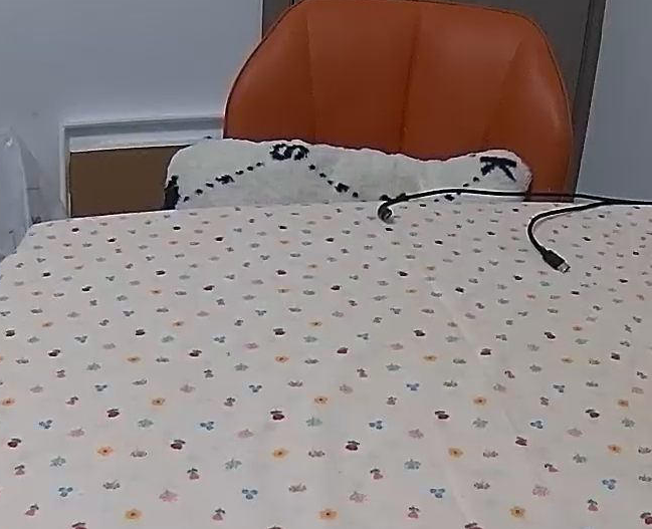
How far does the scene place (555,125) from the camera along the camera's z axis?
941 millimetres

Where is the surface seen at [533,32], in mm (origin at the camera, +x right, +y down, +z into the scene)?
(282, -333, 988)

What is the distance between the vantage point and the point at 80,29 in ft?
5.493

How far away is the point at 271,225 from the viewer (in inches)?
24.57

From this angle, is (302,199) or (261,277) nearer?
(261,277)

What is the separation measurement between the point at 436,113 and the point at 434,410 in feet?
2.351

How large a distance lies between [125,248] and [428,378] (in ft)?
0.912

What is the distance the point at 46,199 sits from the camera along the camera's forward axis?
1.668 metres

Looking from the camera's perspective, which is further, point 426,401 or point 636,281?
point 636,281

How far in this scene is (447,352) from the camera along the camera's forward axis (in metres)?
0.449

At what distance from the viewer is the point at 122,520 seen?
311mm

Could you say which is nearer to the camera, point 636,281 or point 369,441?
point 369,441

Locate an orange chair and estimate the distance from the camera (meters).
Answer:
[403,88], 1.054 meters

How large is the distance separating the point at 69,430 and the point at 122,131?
152.2cm

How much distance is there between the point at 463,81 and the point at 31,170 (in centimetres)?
104.5

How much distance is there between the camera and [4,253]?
1.570m

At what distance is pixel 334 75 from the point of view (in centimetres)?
104.3

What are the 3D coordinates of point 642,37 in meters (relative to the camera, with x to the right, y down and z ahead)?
(0.751, -0.581, 1.659)
